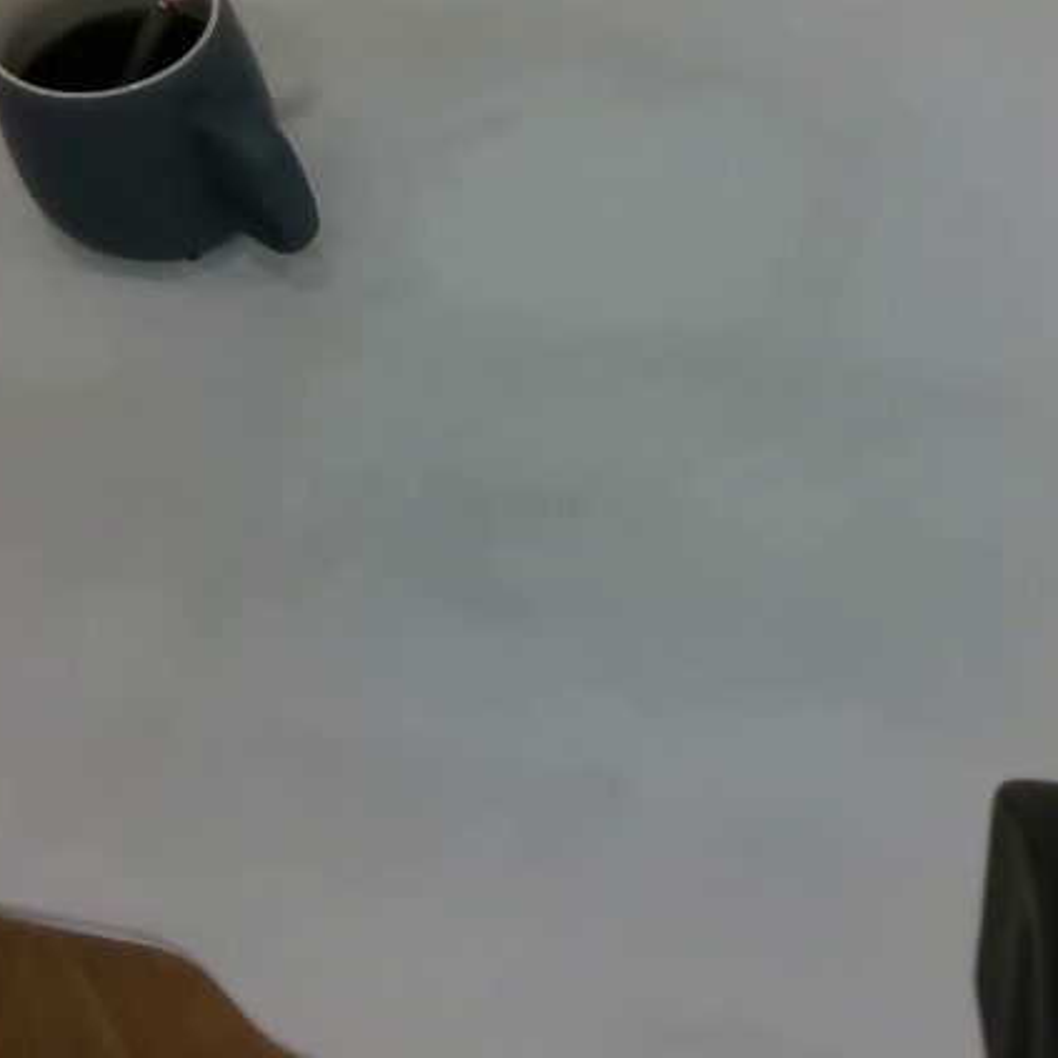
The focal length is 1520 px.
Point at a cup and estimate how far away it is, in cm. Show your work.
Location: (128, 148)
Edges: (16, 165), (258, 64)
Size in pixels = sqrt((258 - 16)**2 + (165 - 64)**2) = 262 px
True size ~ 9.1 cm
Depth = focal length * true size / size in pixels = 1520 * 9.1 / 262 = 52.8 cm
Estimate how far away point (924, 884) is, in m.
0.47
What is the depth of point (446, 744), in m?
0.49
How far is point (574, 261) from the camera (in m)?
0.59
